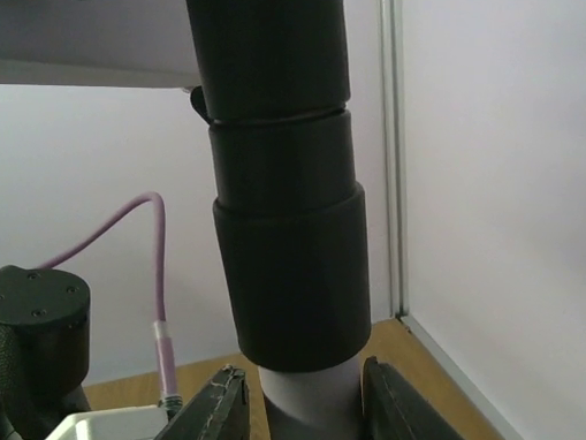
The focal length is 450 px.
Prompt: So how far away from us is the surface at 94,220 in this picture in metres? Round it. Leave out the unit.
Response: 0.72

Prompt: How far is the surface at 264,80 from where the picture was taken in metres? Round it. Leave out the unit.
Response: 0.07

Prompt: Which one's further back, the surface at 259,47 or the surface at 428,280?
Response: surface at 428,280

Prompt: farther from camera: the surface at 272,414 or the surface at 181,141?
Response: surface at 181,141

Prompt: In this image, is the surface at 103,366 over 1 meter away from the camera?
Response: No

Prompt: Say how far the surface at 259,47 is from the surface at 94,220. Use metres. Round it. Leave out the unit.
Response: 0.72

